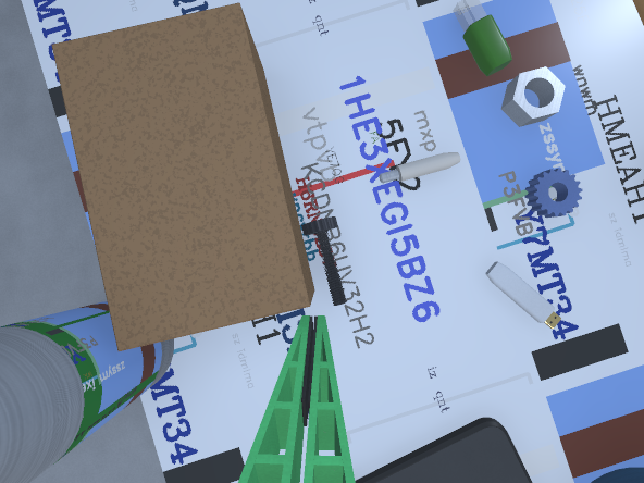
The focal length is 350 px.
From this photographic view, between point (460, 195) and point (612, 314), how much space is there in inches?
4.34

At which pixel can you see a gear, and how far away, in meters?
(561, 188), 0.195 meters

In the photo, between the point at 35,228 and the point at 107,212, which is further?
the point at 35,228

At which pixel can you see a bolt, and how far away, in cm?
(327, 256), 18.9 cm

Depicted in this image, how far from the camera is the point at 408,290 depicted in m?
0.201

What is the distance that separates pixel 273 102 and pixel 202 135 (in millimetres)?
71

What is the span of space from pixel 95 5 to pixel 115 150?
12.4 cm

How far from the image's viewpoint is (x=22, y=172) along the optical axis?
0.682ft

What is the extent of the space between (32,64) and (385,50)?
0.673 ft

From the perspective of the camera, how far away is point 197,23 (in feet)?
0.483

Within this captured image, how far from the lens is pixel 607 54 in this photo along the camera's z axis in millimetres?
201

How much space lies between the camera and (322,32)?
20.4 centimetres

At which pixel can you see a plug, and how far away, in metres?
[421, 166], 0.193 metres

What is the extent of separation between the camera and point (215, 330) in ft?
0.663

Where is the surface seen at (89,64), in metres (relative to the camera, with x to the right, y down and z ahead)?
(-0.095, -0.073, 0.148)

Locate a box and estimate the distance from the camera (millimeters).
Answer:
[183,176], 146 millimeters

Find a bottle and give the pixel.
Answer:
[54, 389]

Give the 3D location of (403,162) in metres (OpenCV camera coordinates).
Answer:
(0.047, -0.045, 0.202)

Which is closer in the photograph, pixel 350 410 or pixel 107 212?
pixel 107 212

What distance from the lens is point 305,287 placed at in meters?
0.145

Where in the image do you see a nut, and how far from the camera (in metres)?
[542, 89], 0.195 metres

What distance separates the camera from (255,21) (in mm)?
205
